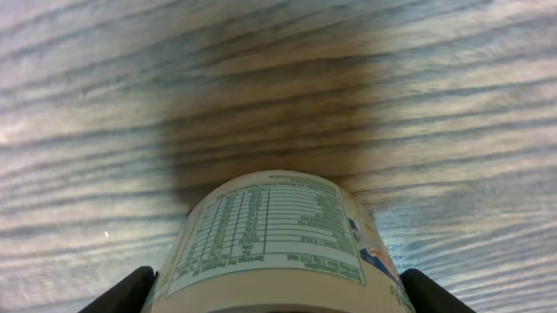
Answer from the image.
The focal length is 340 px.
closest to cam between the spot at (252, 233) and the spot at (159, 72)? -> spot at (252, 233)
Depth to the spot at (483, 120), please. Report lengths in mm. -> 101
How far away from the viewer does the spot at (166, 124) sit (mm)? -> 106
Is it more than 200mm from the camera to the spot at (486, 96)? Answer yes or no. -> No.
